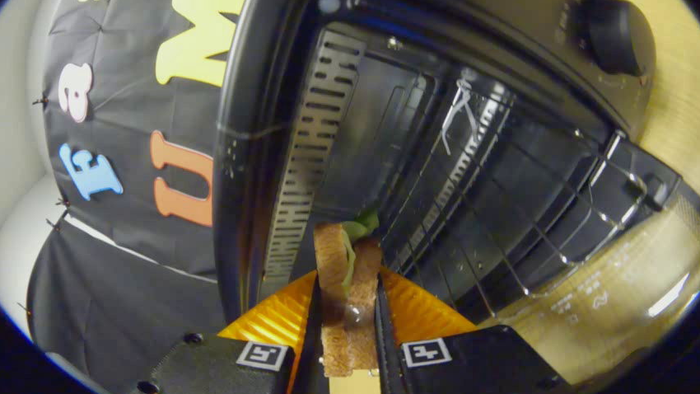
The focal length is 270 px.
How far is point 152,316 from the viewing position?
0.691 meters

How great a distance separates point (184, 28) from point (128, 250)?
3.274 feet

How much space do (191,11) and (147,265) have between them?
1023 mm

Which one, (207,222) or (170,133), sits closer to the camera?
(170,133)

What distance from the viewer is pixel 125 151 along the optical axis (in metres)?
0.651

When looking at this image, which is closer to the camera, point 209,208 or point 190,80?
point 190,80

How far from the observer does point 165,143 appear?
0.630 metres

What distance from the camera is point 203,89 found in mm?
537

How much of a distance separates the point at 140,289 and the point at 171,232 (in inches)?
12.92

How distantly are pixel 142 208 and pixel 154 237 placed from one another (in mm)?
144

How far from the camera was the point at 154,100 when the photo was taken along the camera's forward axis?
55.7 centimetres

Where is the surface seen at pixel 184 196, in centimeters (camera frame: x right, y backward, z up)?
(-50.8, -72.2, -1.0)

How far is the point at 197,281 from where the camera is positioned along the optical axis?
0.848 metres

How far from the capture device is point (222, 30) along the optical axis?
44.8 cm

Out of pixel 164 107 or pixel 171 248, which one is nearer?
pixel 164 107

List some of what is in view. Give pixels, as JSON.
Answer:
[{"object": "slotted side wall", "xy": [311, 146]}, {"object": "glass door", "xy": [612, 293]}, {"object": "light wooden table", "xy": [686, 105]}, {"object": "black toaster oven", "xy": [441, 111]}, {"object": "wire rack", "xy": [514, 194]}]

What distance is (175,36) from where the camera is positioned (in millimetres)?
454

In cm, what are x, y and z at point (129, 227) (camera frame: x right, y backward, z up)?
(-89.4, -82.3, -17.4)
